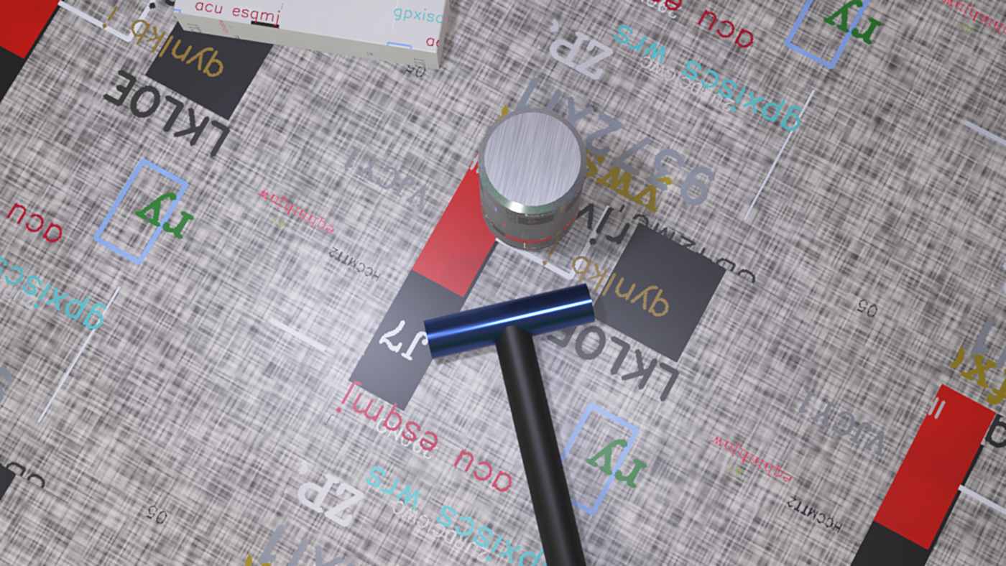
Looking at this photo, what's the depth of the can at 531,177? Answer in a sentence.
Its depth is about 950 mm.
what is distance of the surface at 255,350 to the camera
Answer in a sentence.
It's about 1056 mm away.
Could you estimate how far the surface at 547,414 is from the camera? Tell me briefly.
Depth: 1027 mm.
Give me the range from the camera to the hammer at 527,396. Answer in a sentence.
I'd say 1024 mm.
Tell me the distance between the can at 531,177 and the hammer at 527,396. Tell me briefly.
155 mm
Could you work out the distance between the surface at 572,533 and the surface at 547,414? Tell me briefly.
approx 78 mm
From the camera, how far is the surface at 572,533? Tell me briefly.
Around 1012 mm.
What's the straight distance from the surface at 884,149 over to the surface at 530,446? Tell me briefly.
Close to 317 mm.
